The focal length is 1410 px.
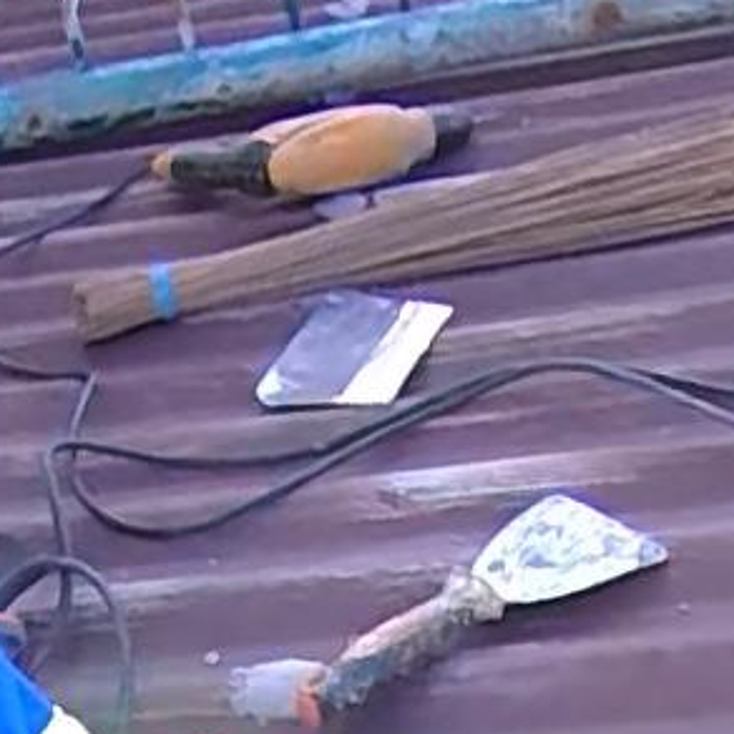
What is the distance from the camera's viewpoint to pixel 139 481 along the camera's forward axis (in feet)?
2.984

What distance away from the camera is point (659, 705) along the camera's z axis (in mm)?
685

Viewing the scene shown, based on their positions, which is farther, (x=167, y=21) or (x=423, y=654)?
(x=167, y=21)

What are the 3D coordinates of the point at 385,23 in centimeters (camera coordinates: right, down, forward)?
(1.8, -32.6, 134.3)

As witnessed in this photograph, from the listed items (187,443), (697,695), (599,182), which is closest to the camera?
(697,695)

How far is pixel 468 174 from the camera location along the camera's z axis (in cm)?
115.7

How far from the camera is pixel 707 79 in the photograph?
1241 mm

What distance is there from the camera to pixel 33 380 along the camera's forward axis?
104.1 cm

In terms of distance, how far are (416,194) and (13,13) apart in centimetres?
75.3

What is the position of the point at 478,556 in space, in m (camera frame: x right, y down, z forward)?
(0.061, 0.104, 0.771)

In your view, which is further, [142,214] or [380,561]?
[142,214]

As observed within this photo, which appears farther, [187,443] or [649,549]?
[187,443]

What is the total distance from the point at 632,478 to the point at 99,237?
57.6 centimetres

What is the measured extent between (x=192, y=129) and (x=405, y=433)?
547 mm

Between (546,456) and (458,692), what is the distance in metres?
0.187

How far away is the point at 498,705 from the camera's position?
70.4 cm

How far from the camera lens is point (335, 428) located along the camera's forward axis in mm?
907

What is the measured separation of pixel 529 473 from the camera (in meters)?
0.843

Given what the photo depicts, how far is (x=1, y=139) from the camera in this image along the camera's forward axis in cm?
135.0

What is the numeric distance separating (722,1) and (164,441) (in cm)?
73.2

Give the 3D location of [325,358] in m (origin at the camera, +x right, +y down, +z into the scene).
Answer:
(-0.029, -0.006, 0.982)

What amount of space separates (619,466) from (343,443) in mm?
174

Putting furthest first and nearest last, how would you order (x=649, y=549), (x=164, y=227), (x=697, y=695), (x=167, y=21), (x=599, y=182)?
(x=167, y=21), (x=164, y=227), (x=599, y=182), (x=649, y=549), (x=697, y=695)
